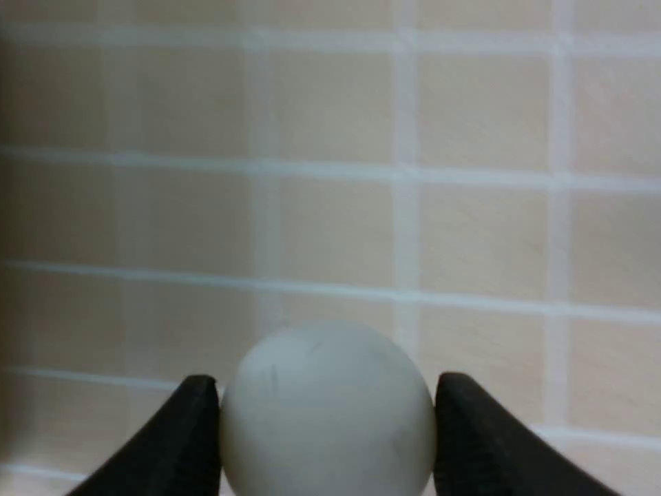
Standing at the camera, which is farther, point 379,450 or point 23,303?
point 23,303

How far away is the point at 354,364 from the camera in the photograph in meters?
0.106

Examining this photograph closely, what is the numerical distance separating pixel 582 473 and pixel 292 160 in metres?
0.147

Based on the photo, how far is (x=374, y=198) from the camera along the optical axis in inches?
8.17

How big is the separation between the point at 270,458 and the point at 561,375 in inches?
5.41

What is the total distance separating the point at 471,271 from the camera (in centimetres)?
20.7

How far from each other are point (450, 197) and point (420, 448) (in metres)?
0.114

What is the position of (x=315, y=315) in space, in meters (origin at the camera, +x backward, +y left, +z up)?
(-0.215, 0.005, -0.023)

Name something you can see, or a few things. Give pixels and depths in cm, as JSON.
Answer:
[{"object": "lifted ball", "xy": [326, 407], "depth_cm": 10.0}]

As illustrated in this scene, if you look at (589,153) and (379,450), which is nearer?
(379,450)

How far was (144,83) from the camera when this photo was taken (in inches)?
8.30

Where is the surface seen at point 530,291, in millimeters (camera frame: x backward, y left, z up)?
(-205, -65, -14)

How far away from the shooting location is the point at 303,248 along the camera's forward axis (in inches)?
8.36

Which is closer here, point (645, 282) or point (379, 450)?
point (379, 450)

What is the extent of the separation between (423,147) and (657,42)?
74 mm

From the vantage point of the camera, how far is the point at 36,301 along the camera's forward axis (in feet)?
0.740

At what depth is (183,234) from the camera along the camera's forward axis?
0.217m

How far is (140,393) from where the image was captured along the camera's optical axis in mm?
226
